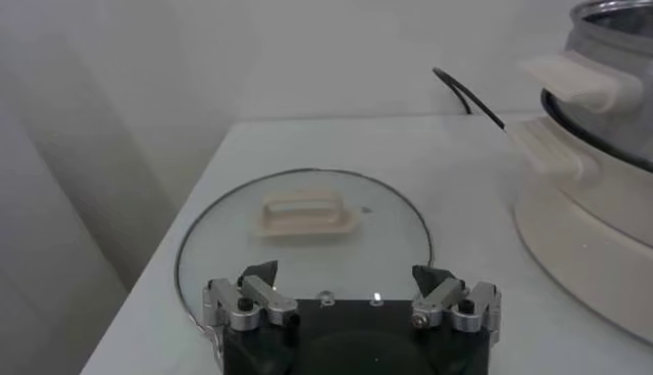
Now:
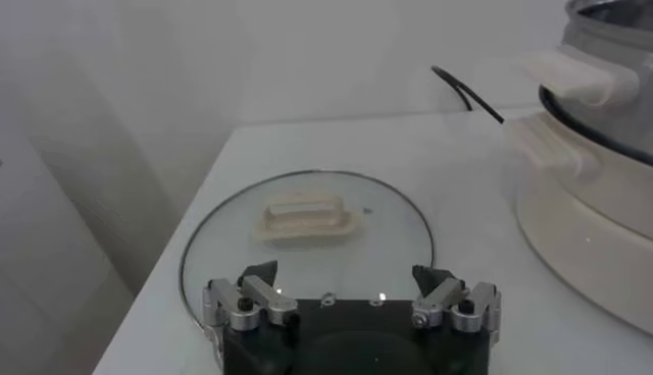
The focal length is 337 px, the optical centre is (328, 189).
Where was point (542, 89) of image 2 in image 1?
[545, 93]
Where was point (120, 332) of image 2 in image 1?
[114, 327]
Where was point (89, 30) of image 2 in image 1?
[89, 20]
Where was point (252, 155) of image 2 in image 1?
[251, 152]
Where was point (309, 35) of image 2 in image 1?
[312, 33]
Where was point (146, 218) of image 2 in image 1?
[141, 213]
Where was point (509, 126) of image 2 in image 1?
[511, 130]
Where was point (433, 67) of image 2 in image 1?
[434, 69]
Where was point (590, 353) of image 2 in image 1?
[585, 358]
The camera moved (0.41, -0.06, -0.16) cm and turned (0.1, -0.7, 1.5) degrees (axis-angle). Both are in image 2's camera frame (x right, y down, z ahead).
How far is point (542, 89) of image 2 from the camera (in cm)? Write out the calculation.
Match in image 1: (545, 93)
Lens distortion: small
With the camera's turn undone = (545, 93) rotated by (-0.1, 0.7, -1.5) degrees = (548, 87)
Disparity in x = 548 - 542 = 6 px, too small to triangulate
Depth ≈ 32.6 cm
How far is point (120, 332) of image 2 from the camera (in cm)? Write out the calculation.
Match in image 1: (114, 327)
Lens distortion: small
With the camera's turn undone = (114, 327) rotated by (-0.1, 0.7, -1.5) degrees = (123, 332)
Disparity in x = 123 - 120 = 3 px, too small to triangulate
Depth ≈ 32.5 cm
